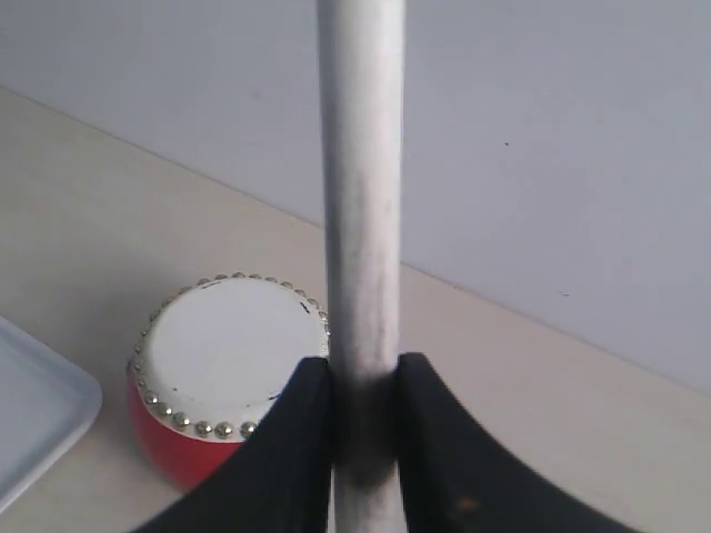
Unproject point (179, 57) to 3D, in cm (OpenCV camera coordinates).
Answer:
(-16.7, -18.0, 53.0)

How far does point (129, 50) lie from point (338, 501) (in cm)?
55.6

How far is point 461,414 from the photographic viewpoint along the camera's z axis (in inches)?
3.54

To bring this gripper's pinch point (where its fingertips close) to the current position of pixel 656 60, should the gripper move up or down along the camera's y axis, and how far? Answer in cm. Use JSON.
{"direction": "up", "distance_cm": 14.6}

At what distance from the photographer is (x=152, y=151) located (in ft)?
2.078

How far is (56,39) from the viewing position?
1.964ft

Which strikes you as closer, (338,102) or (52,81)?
(338,102)

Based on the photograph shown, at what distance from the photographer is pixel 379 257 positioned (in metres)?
0.096

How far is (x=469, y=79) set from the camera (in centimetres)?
40.0

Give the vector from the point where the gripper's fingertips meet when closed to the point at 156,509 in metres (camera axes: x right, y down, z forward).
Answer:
(-0.129, 0.137, 0.236)

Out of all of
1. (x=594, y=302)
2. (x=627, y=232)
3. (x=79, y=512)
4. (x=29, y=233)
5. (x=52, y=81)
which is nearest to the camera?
(x=79, y=512)

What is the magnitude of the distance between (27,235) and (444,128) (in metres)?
0.392

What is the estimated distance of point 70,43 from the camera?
0.594 metres

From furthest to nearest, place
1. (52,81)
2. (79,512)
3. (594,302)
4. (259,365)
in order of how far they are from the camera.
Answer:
(52,81) → (594,302) → (79,512) → (259,365)

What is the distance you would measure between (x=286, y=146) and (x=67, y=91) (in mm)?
303

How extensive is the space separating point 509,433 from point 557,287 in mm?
133

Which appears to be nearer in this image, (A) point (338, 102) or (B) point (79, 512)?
(A) point (338, 102)

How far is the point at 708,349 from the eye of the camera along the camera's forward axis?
1.454 feet

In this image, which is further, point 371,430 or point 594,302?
point 594,302

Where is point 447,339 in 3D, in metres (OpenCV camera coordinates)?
(0.082, 0.083, 0.482)

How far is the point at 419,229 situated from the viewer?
0.511 metres

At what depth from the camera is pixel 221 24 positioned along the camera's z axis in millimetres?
481

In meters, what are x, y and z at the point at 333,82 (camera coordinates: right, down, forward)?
(-0.003, -0.026, 0.088)

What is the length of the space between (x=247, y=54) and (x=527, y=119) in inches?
9.84

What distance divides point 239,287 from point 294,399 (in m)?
0.274

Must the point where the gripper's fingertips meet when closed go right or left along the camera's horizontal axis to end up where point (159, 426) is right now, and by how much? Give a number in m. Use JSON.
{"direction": "left", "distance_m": 0.108}

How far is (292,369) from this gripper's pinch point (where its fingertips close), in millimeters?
209
